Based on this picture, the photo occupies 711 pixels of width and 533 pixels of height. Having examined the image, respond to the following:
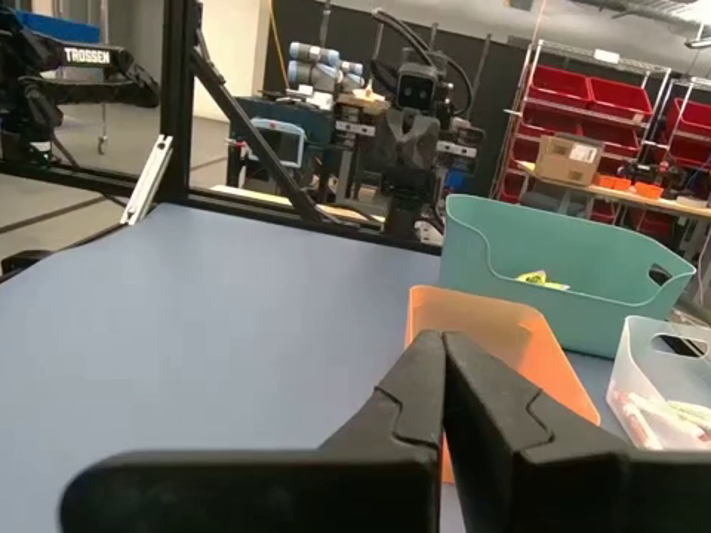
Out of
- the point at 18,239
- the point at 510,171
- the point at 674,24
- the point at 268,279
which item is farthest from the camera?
the point at 674,24

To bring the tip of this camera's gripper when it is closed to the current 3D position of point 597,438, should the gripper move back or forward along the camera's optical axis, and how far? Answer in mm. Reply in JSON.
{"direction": "back", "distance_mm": 49}

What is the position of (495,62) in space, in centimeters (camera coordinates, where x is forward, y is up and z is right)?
(406.3, 175.7, 121.0)

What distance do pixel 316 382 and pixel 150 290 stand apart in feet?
0.690

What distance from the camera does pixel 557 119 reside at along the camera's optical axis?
381.1cm

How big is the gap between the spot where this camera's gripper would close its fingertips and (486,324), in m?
0.358

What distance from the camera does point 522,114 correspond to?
3828 millimetres

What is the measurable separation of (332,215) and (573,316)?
41.9 centimetres

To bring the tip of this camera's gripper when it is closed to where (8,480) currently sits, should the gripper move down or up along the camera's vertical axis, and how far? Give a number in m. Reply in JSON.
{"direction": "down", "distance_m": 0.097}

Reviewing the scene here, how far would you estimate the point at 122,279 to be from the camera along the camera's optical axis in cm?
51.3

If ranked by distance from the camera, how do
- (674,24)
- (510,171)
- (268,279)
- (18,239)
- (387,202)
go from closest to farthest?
(268,279) < (387,202) < (18,239) < (510,171) < (674,24)

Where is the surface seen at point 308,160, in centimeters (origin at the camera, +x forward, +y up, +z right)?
(272.9, 59.0, -25.3)

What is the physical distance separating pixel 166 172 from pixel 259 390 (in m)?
0.482

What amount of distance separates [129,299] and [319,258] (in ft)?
0.803

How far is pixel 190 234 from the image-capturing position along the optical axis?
2.153 feet

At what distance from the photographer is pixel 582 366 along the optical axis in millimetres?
488

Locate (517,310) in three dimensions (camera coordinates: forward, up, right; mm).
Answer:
(443, -41, 153)

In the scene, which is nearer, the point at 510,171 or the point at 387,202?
the point at 387,202

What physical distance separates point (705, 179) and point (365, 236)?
3827mm

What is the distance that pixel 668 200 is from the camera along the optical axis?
2757mm

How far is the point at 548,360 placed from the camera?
15.06 inches

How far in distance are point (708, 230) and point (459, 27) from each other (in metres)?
2.742

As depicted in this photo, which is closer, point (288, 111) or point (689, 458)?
point (689, 458)

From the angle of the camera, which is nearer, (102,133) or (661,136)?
(661,136)

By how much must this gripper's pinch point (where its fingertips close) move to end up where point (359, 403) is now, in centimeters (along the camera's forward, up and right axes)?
(27.6, -9.0, -1.7)

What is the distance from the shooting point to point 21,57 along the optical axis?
2.334 ft

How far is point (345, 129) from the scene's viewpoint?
1.928 ft
